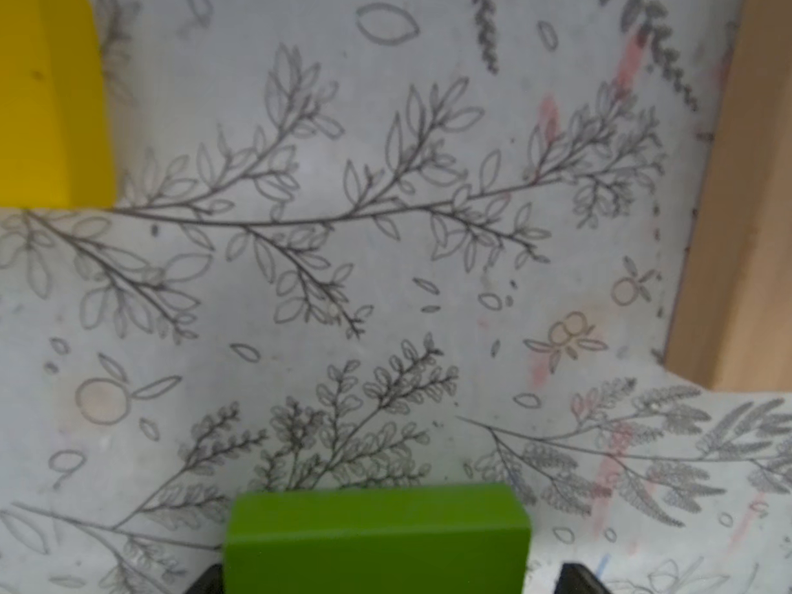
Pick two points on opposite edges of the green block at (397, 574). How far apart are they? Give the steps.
True size ~ 5.9 cm
Edge pixels: (225, 581), (524, 570)
Size in pixels = sqrt((524 - 225)**2 + (581 - 570)**2) = 299 px
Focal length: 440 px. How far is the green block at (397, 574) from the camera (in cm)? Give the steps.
Distance from the camera = focal length * true size / size in pixels = 440 * 5.9 / 299 = 8.7 cm
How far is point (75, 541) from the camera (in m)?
0.089
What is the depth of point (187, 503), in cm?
9.1
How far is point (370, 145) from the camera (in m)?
0.080
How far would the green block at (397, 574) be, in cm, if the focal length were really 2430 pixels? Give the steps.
Distance from the camera = focal length * true size / size in pixels = 2430 * 5.9 / 299 = 47.9 cm
